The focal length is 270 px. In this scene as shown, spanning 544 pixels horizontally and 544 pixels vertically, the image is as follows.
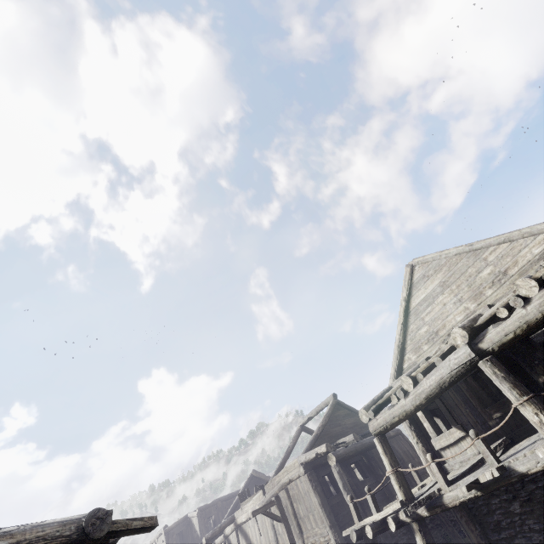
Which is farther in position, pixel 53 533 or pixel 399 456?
pixel 399 456

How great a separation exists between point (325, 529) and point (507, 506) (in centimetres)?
846

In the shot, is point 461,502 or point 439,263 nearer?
point 461,502

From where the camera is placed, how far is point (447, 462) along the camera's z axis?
9094mm

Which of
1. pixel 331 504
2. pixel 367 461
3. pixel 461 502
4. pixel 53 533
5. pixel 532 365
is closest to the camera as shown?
pixel 53 533

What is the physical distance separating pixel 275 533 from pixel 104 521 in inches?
658

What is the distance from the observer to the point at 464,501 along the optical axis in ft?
21.6

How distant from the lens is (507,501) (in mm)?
7617

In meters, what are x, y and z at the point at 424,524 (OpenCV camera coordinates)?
(4.24, 7.01, 7.56)

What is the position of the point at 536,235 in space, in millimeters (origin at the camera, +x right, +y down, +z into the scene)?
(7685, -1048, 7895)

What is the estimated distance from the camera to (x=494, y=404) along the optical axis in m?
8.07

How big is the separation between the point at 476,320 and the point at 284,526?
1171 centimetres

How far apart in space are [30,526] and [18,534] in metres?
0.13

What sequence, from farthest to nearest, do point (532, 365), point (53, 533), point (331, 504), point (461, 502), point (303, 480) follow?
point (303, 480) → point (331, 504) → point (532, 365) → point (461, 502) → point (53, 533)

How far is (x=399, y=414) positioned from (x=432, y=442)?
8.10 feet

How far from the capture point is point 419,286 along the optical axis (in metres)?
10.7

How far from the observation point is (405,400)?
8320 mm

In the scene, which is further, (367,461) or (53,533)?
(367,461)

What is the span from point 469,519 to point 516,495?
5.54ft

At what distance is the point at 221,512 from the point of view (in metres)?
26.6

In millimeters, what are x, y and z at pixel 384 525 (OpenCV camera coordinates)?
(3520, 7929, 8500)

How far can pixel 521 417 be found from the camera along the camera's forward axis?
7617 millimetres

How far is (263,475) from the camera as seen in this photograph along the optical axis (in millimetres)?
25500
